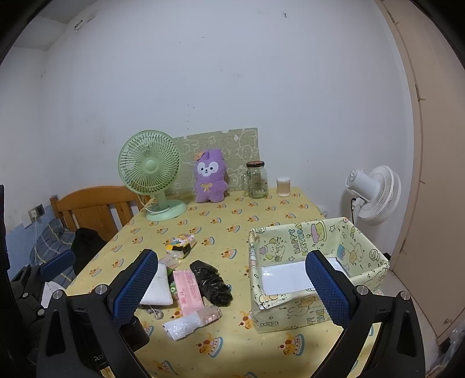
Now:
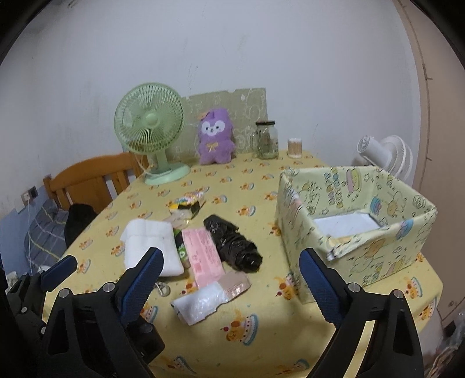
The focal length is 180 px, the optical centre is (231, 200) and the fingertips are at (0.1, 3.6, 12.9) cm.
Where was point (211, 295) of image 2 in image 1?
[190, 321]
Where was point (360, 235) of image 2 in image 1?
[286, 294]
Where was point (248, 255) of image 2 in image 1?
[220, 294]
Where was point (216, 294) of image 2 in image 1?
[194, 320]
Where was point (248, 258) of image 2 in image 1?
[220, 296]
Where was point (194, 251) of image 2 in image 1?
[181, 288]
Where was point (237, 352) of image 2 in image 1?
[205, 362]
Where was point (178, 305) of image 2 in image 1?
[168, 326]
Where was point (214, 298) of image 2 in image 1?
[193, 323]
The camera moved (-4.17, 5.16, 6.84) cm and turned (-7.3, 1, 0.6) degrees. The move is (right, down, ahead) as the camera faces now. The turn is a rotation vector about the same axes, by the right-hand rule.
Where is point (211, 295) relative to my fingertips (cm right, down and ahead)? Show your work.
Same point in image 1: (190, 321)
Lens distortion: too large to triangulate
Depth ≈ 17.5 cm
Right of the camera ≈ -2.2 cm
Down from the camera ≈ 10.3 cm
From the fingertips = (right, down, depth) - fingertips = (-2.2, 10.3, 17.5) - (0.1, 3.6, 12.9) = (-2.3, 6.7, 4.6) cm
Between the fingers? no
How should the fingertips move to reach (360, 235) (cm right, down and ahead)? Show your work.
Same point in image 1: (286, 294)
Lens distortion: too large to triangulate
Depth ≈ 11.0 cm
Right of the camera ≈ 10.0 cm
Down from the camera ≈ 2.7 cm
From the fingertips = (right, down, depth) - fingertips = (10.0, 2.7, 11.0) - (0.1, 3.6, 12.9) = (9.9, -0.9, -1.9) cm
Between the fingers? no
